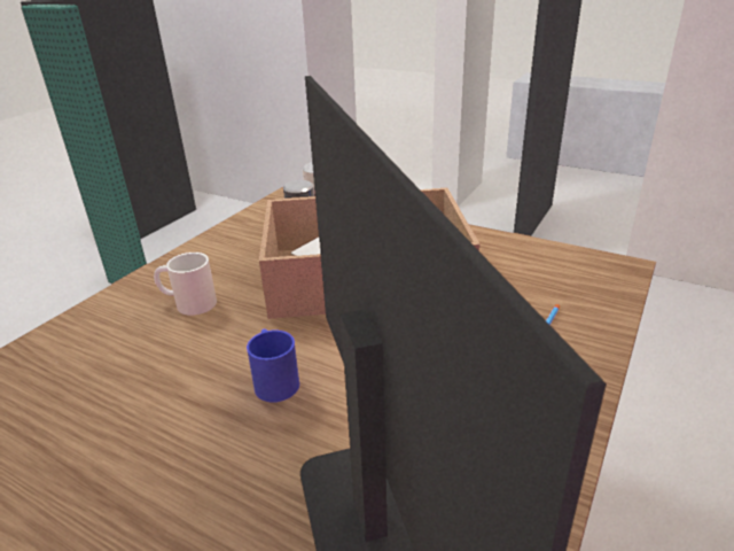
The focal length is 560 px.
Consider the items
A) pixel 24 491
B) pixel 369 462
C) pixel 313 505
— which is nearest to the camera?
pixel 369 462

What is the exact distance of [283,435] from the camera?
2.541 feet

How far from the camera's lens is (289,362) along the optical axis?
81.0 cm

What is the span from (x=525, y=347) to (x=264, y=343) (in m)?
0.660

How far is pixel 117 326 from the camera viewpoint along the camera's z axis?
3.316 ft

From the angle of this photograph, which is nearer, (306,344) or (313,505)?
(313,505)

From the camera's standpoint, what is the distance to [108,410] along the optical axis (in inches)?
32.62

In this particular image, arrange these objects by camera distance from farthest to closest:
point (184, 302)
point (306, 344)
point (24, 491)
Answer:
point (184, 302)
point (306, 344)
point (24, 491)

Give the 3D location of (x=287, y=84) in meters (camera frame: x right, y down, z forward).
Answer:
(-0.356, -0.854, 2.524)

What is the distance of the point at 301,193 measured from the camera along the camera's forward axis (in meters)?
1.213

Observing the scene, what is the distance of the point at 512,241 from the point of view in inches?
48.59

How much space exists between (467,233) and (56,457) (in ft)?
2.390

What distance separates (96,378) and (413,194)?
0.741m

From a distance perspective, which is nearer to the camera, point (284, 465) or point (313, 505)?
point (313, 505)

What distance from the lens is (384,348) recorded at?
0.491m

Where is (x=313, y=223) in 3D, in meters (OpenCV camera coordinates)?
(-0.114, -0.111, 1.202)

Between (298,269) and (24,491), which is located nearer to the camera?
(24,491)

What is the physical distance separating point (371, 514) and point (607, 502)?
0.997m

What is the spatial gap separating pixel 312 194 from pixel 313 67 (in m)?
1.439

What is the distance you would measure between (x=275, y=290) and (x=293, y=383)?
0.209 m

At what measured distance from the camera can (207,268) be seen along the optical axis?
1.015 m

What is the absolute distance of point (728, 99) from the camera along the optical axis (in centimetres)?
184.1

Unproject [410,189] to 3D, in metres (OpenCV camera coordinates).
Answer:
(0.027, -0.053, 0.353)
